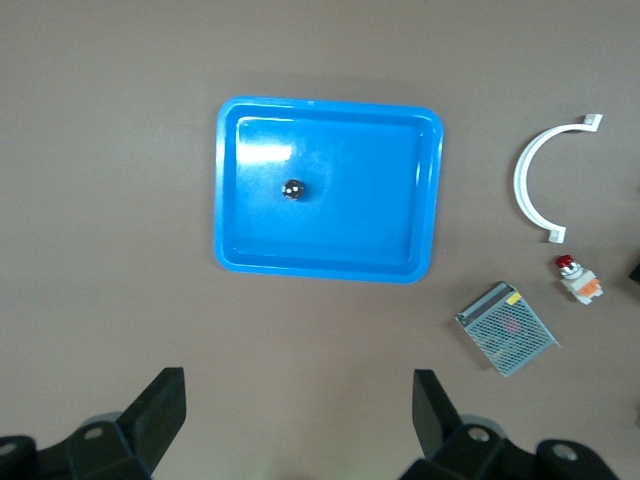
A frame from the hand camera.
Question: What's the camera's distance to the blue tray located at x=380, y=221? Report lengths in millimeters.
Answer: 618

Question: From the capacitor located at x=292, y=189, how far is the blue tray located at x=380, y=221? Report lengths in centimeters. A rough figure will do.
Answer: 15

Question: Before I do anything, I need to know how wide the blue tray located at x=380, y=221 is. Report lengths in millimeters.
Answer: 335

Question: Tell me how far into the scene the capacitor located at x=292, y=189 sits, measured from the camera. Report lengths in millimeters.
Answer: 564

